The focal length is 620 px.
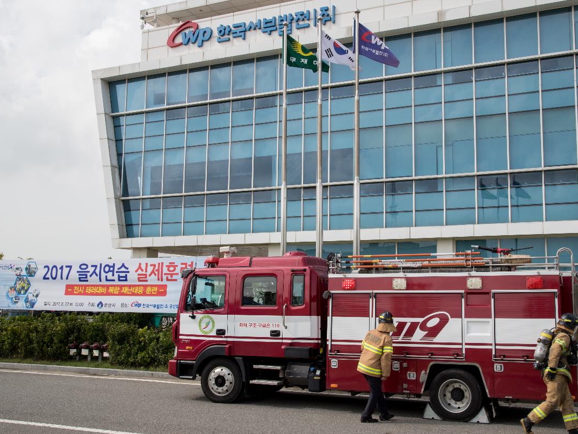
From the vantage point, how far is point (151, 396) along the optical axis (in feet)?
38.3

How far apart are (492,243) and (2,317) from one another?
17891 millimetres

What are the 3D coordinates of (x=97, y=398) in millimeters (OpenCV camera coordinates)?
(-3462, 3275, 11235)

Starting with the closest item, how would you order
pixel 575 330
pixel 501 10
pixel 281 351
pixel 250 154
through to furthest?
pixel 575 330, pixel 281 351, pixel 501 10, pixel 250 154

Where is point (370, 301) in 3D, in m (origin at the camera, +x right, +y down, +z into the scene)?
(1.35, 1.39, 10.14)

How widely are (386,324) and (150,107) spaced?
25.3m

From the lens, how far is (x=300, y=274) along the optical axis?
10.7 meters

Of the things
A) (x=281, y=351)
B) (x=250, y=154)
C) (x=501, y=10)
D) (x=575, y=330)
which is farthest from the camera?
(x=250, y=154)

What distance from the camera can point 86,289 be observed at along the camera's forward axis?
19721 millimetres

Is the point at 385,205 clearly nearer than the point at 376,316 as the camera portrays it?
No

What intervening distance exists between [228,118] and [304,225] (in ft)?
21.7

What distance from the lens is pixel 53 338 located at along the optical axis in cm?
1707

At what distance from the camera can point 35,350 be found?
17.2m

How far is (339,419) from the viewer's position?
9558 mm

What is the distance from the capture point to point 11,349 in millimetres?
17595

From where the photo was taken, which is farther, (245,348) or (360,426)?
(245,348)

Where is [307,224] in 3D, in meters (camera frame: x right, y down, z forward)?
(0.85, 0.32, 27.91)

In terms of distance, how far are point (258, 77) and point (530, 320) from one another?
22674 millimetres

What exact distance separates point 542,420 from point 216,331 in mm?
5590

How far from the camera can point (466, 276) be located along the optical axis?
9.52 meters

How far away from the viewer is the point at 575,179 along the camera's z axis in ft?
76.1

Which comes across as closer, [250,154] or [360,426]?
[360,426]

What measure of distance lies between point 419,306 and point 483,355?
47.7 inches
